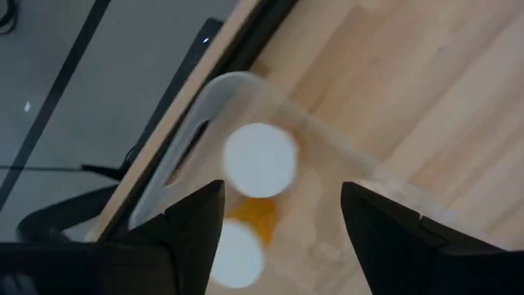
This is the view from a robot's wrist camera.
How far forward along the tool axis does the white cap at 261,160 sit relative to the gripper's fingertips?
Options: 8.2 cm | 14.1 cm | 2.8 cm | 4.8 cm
4.8 cm

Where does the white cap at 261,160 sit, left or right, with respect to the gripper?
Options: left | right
left

